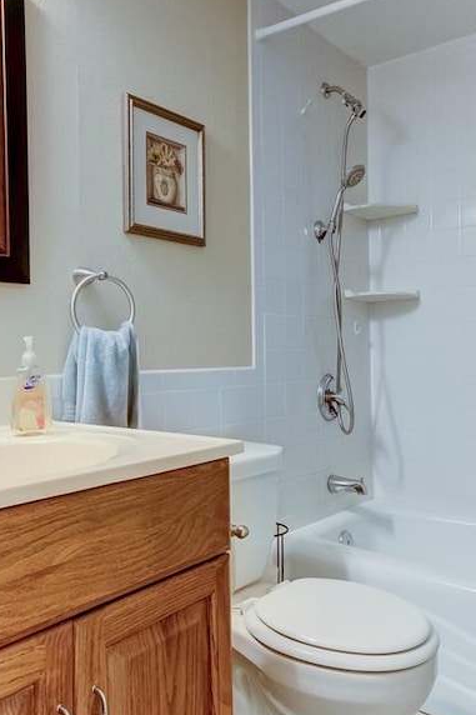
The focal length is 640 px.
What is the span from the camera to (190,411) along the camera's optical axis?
1.82 metres

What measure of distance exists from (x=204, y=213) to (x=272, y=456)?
73 cm

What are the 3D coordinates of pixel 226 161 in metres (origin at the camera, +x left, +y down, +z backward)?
(0.04, -0.61, -1.94)

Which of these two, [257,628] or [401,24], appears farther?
[401,24]

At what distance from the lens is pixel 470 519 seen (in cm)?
256

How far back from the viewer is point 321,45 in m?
2.39

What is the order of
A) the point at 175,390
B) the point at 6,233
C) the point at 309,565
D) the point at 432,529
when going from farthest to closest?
the point at 432,529
the point at 309,565
the point at 175,390
the point at 6,233

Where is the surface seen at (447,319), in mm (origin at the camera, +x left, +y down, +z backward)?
(-850, -160, -2589)

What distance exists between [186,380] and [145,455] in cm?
86

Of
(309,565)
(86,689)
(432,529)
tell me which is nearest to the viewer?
(86,689)

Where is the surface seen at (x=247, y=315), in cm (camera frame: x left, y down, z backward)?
(-3, -14, -206)

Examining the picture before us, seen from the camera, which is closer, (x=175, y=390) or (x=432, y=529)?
(x=175, y=390)

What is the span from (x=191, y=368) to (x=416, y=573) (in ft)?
2.96

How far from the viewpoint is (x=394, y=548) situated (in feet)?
8.49

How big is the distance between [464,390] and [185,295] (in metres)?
1.32

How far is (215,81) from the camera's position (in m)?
1.88

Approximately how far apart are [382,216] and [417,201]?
6.3 inches

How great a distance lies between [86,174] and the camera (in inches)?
58.4

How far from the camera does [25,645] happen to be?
78 cm

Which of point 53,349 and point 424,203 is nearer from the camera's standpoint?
point 53,349

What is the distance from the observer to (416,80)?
2.59m

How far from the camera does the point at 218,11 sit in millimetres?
1880

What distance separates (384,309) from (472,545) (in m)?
0.97
